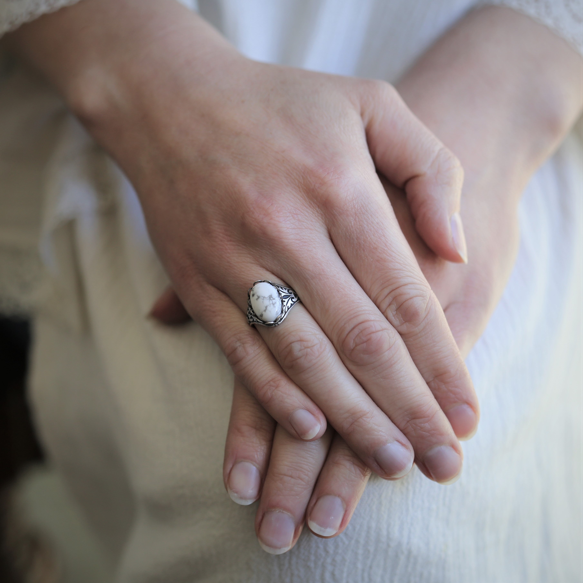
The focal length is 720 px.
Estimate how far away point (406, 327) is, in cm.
25.9
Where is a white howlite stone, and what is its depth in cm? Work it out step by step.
Location: (266, 301)
Edge pixels: (259, 282), (272, 321)
Size in pixels = sqrt((272 - 259)^2 + (321 - 282)^2) = 41 px
Physical size: about 1.4 cm
Distance from the camera = focal length * physical size / size in pixels = 720 * 1.4 / 41 = 24.6 cm
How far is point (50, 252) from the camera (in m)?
0.363
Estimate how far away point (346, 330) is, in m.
0.253
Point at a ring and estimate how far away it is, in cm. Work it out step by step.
Location: (269, 303)
Edge pixels: (247, 312), (295, 292)
Size in pixels = sqrt((295 - 247)^2 + (312 - 292)^2) = 52 px
Physical size: about 1.8 cm
Distance from the camera = focal length * physical size / size in pixels = 720 * 1.8 / 52 = 24.9 cm
